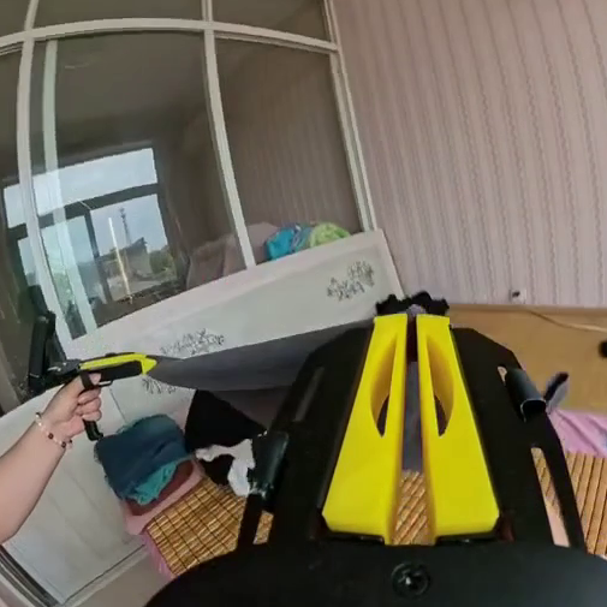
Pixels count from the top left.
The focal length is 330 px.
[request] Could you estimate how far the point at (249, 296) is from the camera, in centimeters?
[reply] 165.4
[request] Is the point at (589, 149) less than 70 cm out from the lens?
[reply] Nope
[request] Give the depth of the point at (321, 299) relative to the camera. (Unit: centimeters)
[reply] 186.7
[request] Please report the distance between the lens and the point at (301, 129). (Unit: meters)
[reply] 2.249
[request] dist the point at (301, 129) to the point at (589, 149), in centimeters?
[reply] 183.6
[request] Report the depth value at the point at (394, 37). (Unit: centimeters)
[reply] 166.3
